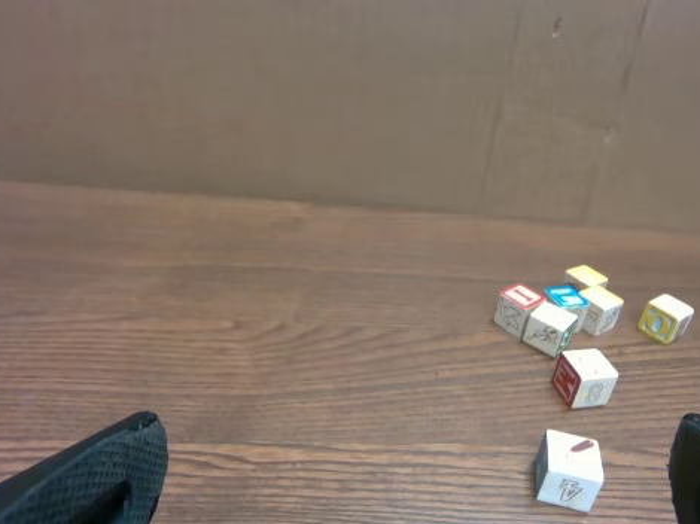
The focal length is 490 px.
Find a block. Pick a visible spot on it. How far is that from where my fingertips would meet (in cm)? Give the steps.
Where the fingertips would meet: pixel (407, 440), depth ≈ 9.5 cm
Block: pixel (569, 474), depth ≈ 26.3 cm
Ahead = object depth - fingertip depth = 26.3 - 9.5 = 16.8 cm
Right of the fingertips ≈ 8.7 cm
Down from the fingertips ≈ 7.8 cm
Total distance = sqrt(ahead^2 + right^2 + down^2) = sqrt(16.8^2 + 8.7^2 + 7.8^2) = 20.5 cm
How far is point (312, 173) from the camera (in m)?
0.597
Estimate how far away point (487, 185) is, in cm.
61.9
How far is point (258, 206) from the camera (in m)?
0.577
